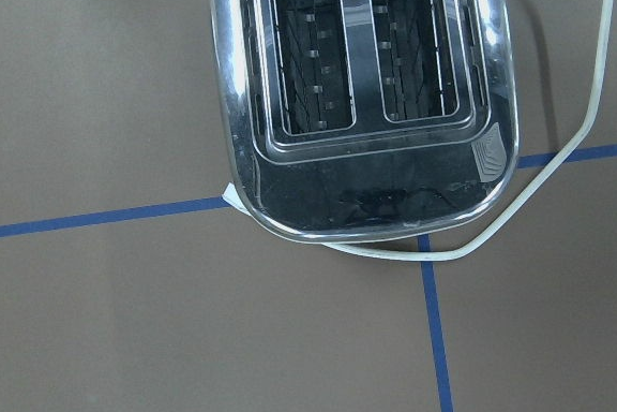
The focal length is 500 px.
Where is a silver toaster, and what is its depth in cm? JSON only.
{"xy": [360, 82], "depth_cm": 25.6}
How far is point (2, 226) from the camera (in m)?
0.46
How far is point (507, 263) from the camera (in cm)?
42.3
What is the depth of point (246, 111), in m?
0.26
